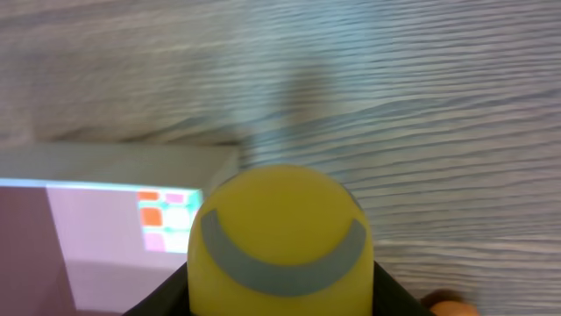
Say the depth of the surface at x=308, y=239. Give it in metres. 0.066 m
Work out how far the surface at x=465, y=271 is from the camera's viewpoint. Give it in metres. 0.246 m
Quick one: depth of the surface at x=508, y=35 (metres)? 0.192 m
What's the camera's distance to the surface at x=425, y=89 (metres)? 0.208 m
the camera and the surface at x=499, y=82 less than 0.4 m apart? yes
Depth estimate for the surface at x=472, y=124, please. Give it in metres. 0.211 m
